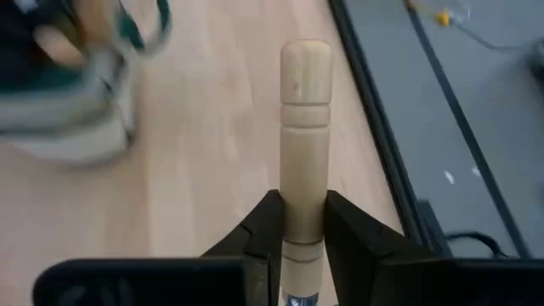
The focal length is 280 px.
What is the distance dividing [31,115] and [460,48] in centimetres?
221.2

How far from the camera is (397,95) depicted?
153.2 cm

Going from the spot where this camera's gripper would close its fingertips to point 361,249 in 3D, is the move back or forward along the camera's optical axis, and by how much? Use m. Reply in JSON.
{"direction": "back", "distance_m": 0.045}

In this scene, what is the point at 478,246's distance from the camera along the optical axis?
1117 mm

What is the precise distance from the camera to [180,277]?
1.38 inches

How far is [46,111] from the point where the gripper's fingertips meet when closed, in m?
0.214

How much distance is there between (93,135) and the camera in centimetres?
25.9

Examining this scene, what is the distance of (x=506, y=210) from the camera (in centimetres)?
138.3

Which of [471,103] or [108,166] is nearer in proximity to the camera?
[108,166]

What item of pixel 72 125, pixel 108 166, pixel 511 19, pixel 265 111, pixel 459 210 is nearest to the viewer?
pixel 72 125

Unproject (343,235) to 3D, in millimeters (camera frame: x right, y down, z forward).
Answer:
(19, 22, 76)

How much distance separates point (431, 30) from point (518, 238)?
1324mm

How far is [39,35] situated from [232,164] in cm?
21.2

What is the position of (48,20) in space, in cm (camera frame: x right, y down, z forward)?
(-15.4, -9.2, 18.6)

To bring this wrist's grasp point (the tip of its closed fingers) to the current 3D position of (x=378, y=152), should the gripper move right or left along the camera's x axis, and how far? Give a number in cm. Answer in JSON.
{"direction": "right", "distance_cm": 13.5}

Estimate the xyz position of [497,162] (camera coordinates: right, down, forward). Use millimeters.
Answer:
(1227, 44, 1483)

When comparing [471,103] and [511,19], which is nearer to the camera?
[471,103]

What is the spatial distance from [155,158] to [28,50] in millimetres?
165

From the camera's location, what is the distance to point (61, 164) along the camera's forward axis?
30.6 cm

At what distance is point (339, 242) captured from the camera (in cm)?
7.9

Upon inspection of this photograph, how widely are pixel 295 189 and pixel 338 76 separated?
14.11 inches

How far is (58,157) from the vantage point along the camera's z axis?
27.4cm

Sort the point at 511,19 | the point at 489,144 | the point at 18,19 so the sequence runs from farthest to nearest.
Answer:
1. the point at 511,19
2. the point at 489,144
3. the point at 18,19

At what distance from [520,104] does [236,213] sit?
2.115 meters

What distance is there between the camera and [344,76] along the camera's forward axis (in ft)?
1.373

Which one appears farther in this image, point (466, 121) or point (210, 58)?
point (466, 121)

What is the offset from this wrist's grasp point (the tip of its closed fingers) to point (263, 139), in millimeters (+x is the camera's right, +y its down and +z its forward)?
(-23, -38, 251)
